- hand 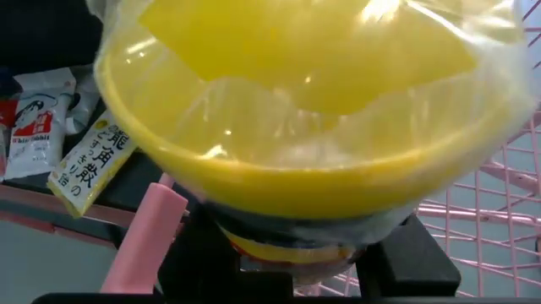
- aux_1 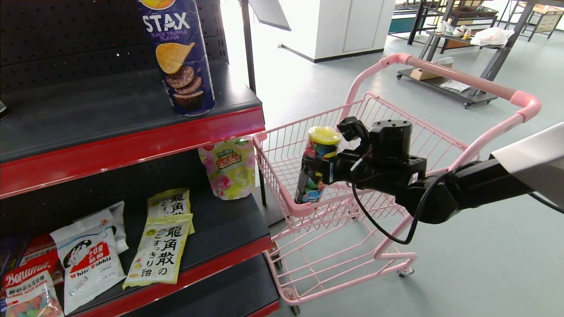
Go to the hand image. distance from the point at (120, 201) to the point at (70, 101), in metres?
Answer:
Approximately 0.250 metres.
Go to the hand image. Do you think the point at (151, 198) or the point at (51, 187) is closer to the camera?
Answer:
the point at (151, 198)
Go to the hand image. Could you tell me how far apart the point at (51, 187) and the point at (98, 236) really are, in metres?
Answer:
Estimated: 0.503 metres.
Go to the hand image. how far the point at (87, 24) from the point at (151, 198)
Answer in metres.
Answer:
Looks like 0.504 metres.
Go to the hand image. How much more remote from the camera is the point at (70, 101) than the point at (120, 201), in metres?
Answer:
Estimated 0.098 metres.
